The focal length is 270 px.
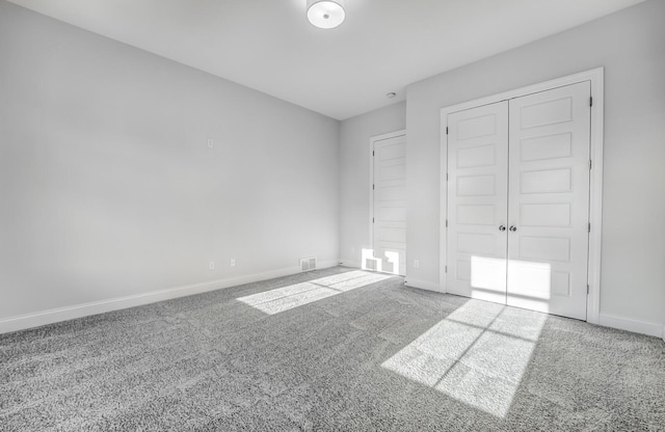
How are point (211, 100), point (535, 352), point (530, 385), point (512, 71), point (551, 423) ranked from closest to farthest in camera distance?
point (551, 423) < point (530, 385) < point (535, 352) < point (512, 71) < point (211, 100)

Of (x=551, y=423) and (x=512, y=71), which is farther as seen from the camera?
(x=512, y=71)

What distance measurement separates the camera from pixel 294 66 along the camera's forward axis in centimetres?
365

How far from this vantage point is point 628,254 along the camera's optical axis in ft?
8.53

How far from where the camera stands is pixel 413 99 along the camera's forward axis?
4.11m

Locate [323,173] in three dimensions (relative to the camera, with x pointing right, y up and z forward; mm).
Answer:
(-178, 848, 5516)

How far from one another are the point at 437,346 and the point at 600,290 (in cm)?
187

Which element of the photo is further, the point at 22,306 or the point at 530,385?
the point at 22,306

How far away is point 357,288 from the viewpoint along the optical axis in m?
4.07

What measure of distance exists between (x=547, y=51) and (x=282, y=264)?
4.57 meters

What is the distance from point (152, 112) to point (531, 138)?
4.51 meters

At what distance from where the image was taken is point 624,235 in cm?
261

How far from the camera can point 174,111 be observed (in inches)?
140

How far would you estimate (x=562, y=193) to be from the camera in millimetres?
2934

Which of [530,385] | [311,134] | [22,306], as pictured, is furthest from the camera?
[311,134]

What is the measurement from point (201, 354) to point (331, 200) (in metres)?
3.92

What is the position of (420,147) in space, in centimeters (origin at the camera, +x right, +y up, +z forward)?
(130, 101, 406)

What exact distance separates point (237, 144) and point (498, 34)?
3582 millimetres

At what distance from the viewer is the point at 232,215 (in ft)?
13.6

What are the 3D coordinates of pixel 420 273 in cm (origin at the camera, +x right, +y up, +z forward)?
(131, -86, 409)

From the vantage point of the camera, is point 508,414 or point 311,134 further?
point 311,134

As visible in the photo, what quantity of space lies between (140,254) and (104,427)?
7.47 ft

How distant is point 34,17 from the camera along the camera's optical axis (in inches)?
104
